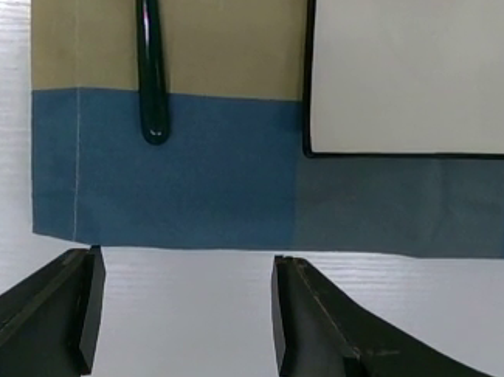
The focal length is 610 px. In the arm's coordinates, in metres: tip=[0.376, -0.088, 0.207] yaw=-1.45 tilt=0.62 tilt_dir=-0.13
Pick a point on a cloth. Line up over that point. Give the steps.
Cloth: pixel (233, 183)
Spot straight below the gripper: (137, 129)
Offset right in the image: about 0.054 m
Offset up in the image: about -0.032 m
Image right, in the arm's axes = (cos(yaw), sin(yaw)) = (cos(-1.45), sin(-1.45)) = (0.121, -0.993)
Image up, in the arm's axes = (-sin(yaw), cos(yaw)) = (0.993, 0.121)
Move = offset right * image right + offset up * image up = 0.054 * (0.121, -0.993) + (-0.032) * (0.993, 0.121) = (-0.025, -0.057) m
Target = tip + move = (0.376, -0.088) + (-0.025, -0.057) = (0.351, -0.145) m
Length of the move = sqrt((-0.025)^2 + (-0.057)^2) = 0.062 m
Lined up already (within 0.02 m)? 0.062 >= 0.02, so no
